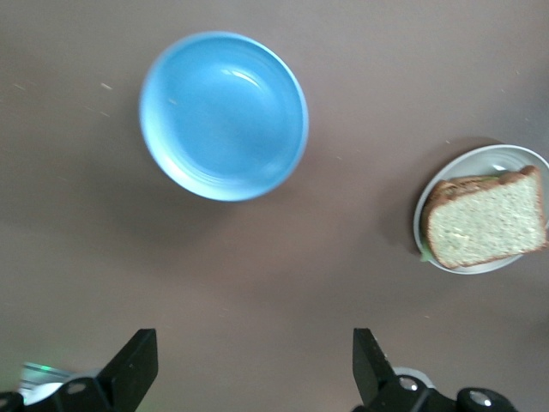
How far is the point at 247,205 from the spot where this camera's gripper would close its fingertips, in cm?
31.5

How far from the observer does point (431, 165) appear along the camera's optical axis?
1.489 feet

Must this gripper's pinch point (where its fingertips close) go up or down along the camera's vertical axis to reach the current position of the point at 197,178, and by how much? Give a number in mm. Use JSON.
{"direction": "up", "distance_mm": 102}

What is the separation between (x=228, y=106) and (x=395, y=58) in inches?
8.25

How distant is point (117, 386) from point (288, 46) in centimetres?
37.9

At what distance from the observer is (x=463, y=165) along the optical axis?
44.8 centimetres

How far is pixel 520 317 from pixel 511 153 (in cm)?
31.0

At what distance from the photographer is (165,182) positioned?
1.485ft

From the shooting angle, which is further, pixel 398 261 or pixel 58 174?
pixel 398 261

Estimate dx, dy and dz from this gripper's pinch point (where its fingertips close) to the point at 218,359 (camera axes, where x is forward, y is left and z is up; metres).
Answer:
(0.425, 0.095, -0.204)

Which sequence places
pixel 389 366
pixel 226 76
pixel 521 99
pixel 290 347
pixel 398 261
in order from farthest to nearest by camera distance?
1. pixel 290 347
2. pixel 398 261
3. pixel 521 99
4. pixel 226 76
5. pixel 389 366

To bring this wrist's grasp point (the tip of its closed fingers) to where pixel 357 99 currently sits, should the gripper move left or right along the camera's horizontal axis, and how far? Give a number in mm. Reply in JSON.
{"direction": "right", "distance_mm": 110}

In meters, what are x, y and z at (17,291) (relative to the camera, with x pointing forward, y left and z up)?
(0.519, 0.409, -0.129)

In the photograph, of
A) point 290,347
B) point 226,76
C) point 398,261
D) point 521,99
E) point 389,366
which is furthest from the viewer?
point 290,347

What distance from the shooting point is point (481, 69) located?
40.4 centimetres

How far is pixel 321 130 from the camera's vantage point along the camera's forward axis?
16.89 inches

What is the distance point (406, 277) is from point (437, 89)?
0.283 metres

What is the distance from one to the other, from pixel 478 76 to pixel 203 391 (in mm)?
673

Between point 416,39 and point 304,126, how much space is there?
166 millimetres

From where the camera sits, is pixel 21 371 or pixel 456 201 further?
pixel 21 371

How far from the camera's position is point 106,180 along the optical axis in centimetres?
44.9

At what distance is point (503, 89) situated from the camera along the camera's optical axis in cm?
41.4

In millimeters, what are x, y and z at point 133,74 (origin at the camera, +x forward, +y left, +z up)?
(396, 173, 163)

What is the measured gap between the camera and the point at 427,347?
589 mm

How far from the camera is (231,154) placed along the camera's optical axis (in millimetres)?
429

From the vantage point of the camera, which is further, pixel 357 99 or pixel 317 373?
pixel 317 373

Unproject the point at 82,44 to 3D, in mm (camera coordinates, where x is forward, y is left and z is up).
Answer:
(381, 225, 191)
